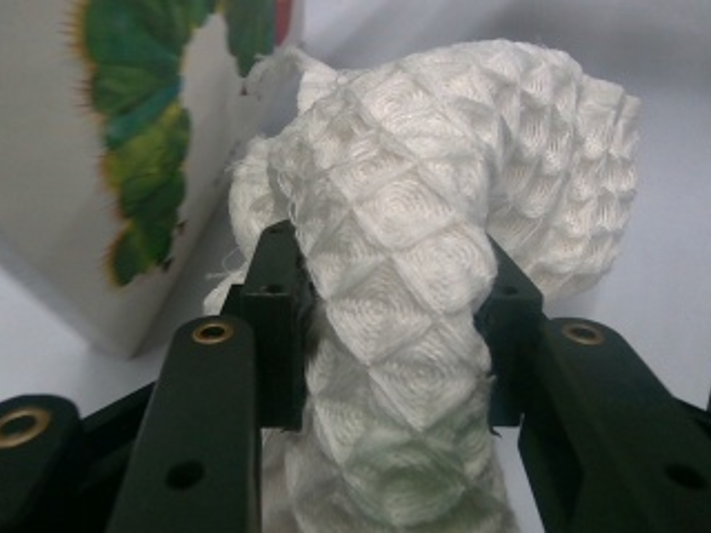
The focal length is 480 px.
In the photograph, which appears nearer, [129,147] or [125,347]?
[129,147]

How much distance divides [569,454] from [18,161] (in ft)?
0.347

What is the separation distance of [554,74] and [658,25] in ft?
0.784

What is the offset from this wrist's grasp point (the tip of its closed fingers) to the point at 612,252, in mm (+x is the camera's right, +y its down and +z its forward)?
(62, -10, 17)

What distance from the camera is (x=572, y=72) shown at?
116 mm

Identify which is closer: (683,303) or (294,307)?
(294,307)

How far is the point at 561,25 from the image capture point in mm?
273

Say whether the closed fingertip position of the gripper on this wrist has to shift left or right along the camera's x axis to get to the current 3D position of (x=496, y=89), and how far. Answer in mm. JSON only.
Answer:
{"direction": "right", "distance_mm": 21}

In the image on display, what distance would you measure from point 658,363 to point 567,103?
4.60 inches

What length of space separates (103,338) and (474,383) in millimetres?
117

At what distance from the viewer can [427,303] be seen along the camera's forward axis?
7.2 centimetres

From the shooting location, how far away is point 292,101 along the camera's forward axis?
0.224m

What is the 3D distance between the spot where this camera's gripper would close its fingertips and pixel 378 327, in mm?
40

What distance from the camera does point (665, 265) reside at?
200 millimetres

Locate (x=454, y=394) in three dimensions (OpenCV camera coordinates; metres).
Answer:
(0.015, 0.019, 0.072)

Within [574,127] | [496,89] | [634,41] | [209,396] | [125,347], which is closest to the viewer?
[209,396]

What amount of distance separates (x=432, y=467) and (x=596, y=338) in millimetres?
31

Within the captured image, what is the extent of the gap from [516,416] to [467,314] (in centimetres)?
2.2

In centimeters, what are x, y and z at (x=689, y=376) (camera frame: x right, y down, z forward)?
(12.1, 4.0, 17.8)

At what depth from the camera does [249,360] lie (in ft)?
0.216

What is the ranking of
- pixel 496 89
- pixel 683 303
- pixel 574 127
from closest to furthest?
pixel 496 89 < pixel 574 127 < pixel 683 303

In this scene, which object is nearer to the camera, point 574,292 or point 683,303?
point 574,292

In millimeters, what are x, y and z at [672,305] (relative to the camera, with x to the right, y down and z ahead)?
(124, 15, 192)

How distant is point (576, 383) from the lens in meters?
0.064

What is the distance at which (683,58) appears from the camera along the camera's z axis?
269mm

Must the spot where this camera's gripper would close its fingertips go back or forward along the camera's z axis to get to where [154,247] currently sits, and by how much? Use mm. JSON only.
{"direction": "forward", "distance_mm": 36}

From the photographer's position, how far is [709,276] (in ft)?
0.658
